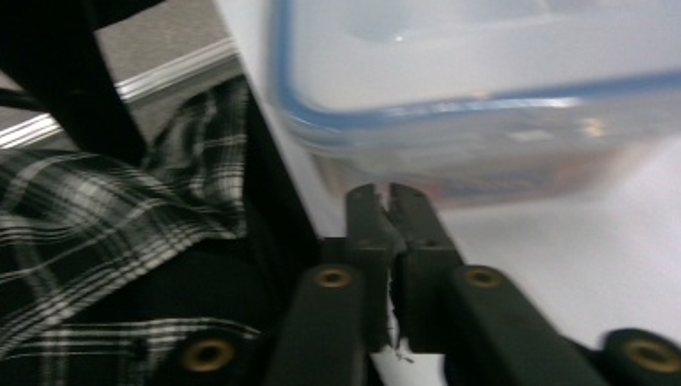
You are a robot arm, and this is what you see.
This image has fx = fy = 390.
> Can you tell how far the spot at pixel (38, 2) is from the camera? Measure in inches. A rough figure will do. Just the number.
13
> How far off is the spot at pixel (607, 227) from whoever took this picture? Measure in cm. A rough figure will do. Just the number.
14
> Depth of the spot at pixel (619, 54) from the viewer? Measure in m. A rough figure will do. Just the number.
0.17
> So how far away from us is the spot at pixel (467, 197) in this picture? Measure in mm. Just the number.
150
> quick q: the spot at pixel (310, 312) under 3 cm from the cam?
no
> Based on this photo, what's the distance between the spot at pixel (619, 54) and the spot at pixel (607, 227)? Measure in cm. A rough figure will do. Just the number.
9
